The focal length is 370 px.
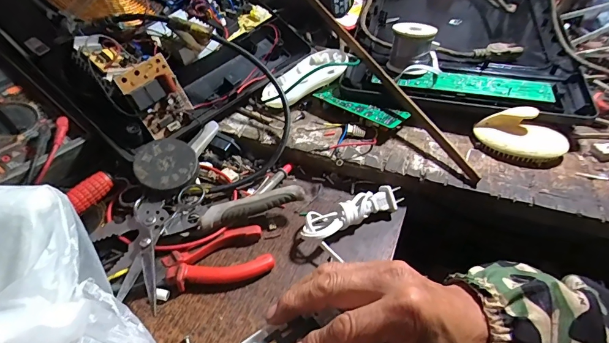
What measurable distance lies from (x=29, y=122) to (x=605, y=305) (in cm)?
57.3

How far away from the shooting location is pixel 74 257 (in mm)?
234

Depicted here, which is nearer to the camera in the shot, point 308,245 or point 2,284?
point 2,284

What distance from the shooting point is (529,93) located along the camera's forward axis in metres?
0.442

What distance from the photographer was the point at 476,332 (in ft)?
0.855

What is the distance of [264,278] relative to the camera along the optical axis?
0.324 meters

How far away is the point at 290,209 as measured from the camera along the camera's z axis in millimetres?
390

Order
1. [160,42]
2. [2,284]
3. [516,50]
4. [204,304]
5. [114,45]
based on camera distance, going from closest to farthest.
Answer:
[2,284] → [204,304] → [114,45] → [160,42] → [516,50]

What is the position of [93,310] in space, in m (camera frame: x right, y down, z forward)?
(-0.137, 0.091, 0.241)

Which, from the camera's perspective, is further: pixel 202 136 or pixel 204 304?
pixel 202 136

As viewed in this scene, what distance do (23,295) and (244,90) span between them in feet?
1.059

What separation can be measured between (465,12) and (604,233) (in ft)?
1.920

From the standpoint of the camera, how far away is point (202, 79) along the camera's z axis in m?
0.459

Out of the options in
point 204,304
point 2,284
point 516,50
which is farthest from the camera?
point 516,50

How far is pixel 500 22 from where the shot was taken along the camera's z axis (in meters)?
0.730

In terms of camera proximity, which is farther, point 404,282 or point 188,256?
point 188,256

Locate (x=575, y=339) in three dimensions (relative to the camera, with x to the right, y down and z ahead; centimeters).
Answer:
(20.1, 12.5, 27.6)

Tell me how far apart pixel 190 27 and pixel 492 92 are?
14.27 inches

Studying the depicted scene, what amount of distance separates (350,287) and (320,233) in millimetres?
86

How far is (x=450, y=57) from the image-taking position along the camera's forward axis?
1.673ft

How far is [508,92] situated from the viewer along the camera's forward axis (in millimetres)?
446

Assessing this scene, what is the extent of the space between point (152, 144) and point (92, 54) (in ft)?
0.399

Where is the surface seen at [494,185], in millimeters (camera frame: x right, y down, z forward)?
(193, 14, 378)
